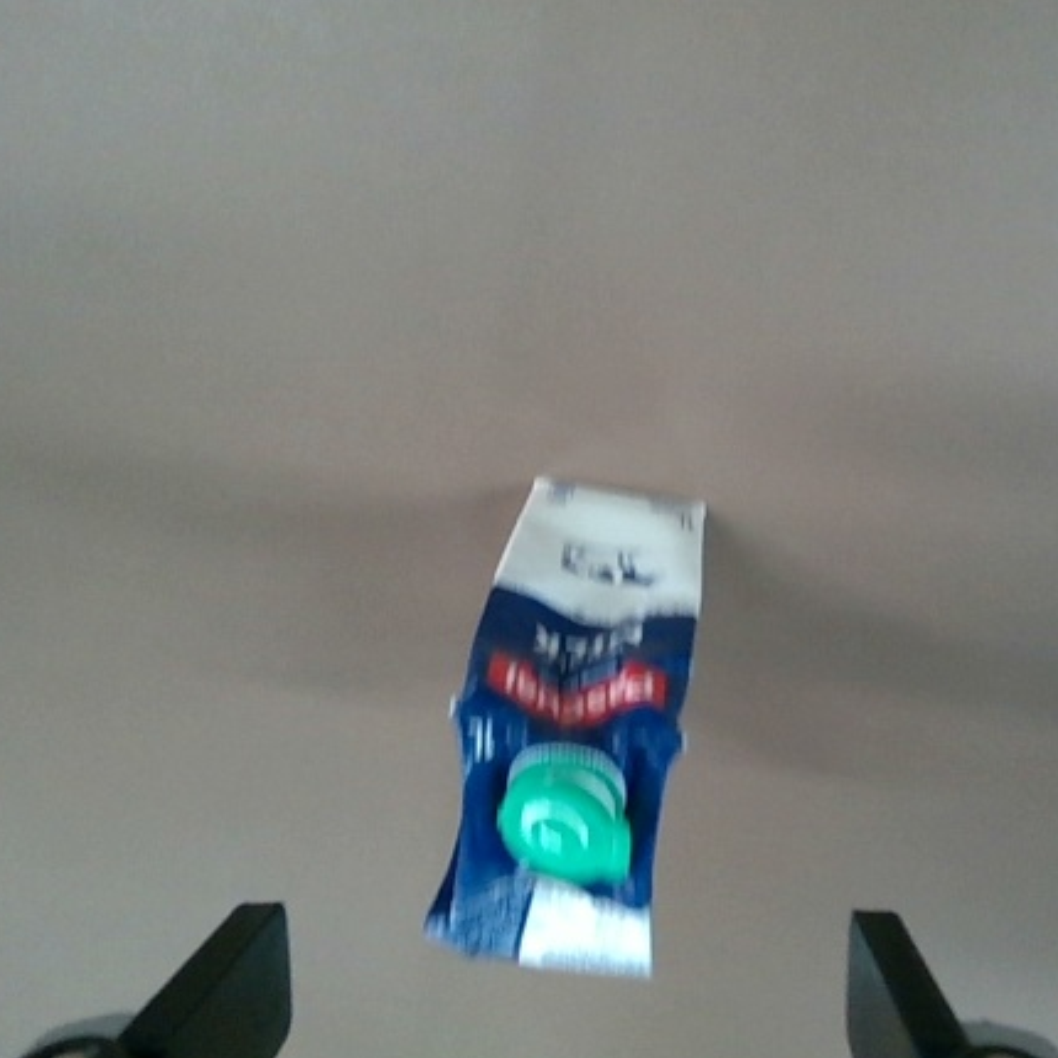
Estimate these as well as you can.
### Let me know whether the milk seen at (576, 729) exceeds 24 millimeters in width.
Yes.

